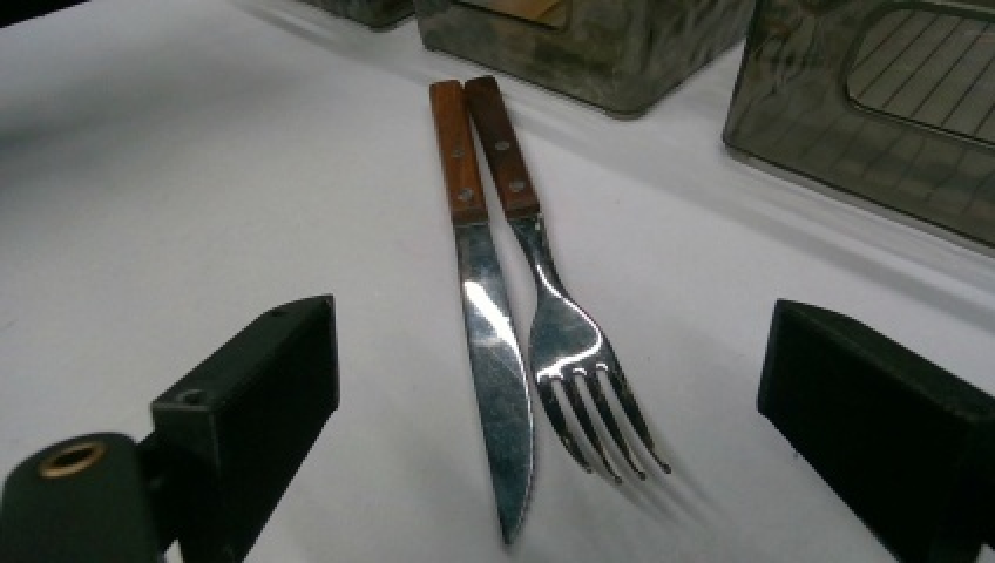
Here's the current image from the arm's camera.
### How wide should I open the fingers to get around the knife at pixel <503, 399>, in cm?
1.3 centimetres

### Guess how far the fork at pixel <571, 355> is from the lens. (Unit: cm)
14.6 centimetres

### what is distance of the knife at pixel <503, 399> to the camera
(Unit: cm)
13.8 centimetres

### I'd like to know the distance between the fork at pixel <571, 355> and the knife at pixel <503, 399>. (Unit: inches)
0.9 inches

